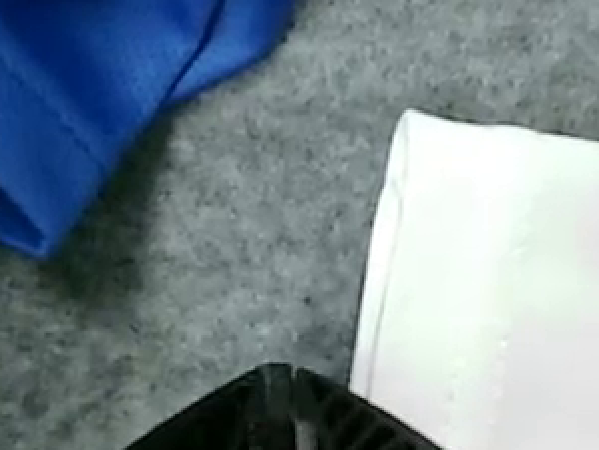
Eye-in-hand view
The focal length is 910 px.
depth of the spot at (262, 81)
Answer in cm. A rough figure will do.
14

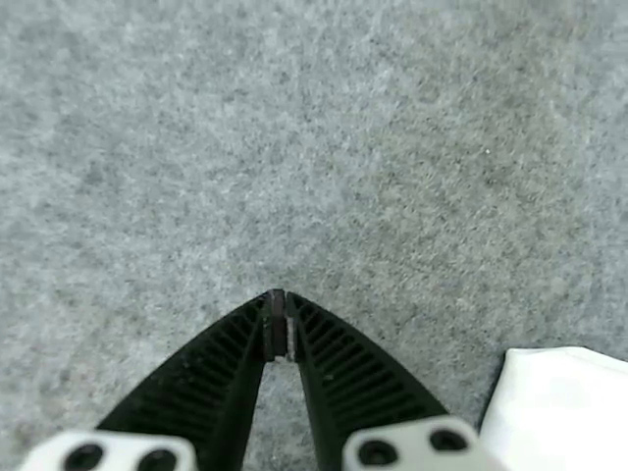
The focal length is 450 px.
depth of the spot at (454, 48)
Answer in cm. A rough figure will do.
13

